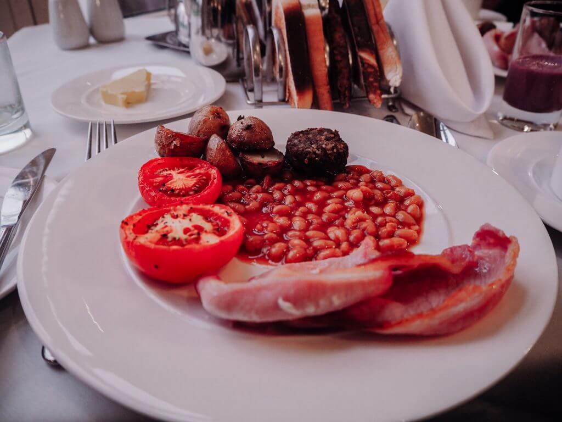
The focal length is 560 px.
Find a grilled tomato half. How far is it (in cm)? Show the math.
Location: (181, 239)
Opposite edges: (122, 245), (242, 235)
Size in pixels = sqrt((242 - 122)^2 + (245 - 235)^2) = 120 px
Physical size: about 6.2 cm
Distance = focal length * physical size / size in pixels = 560 * 6.2 / 120 = 28.9 cm
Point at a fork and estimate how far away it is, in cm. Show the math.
Location: (90, 150)
Opposite edges: (48, 362), (103, 121)
Size in pixels = sqrt((103 - 48)^2 + (362 - 121)^2) = 247 px
Physical size: about 17.2 cm
Distance = focal length * physical size / size in pixels = 560 * 17.2 / 247 = 39.0 cm
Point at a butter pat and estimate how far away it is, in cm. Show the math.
Location: (127, 89)
Opposite edges: (101, 99), (149, 80)
Size in pixels = sqrt((149 - 101)^2 + (99 - 80)^2) = 52 px
Physical size: about 4.2 cm
Distance = focal length * physical size / size in pixels = 560 * 4.2 / 52 = 45.2 cm
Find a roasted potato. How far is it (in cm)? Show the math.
Location: (178, 143)
Opposite edges: (154, 139), (204, 148)
Size in pixels = sqrt((204 - 154)^2 + (148 - 139)^2) = 51 px
Physical size: about 3.3 cm
Distance = focal length * physical size / size in pixels = 560 * 3.3 / 51 = 36.2 cm
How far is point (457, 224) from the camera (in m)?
0.321
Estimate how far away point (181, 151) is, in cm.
36.4
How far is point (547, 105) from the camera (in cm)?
42.9
